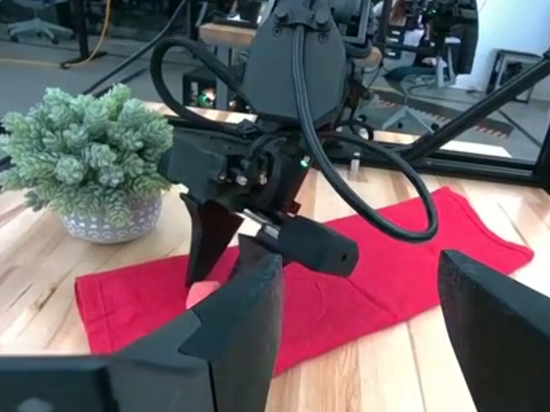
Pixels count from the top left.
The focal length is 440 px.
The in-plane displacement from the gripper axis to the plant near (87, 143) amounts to 8.1 inches left and 1.1 inches down.
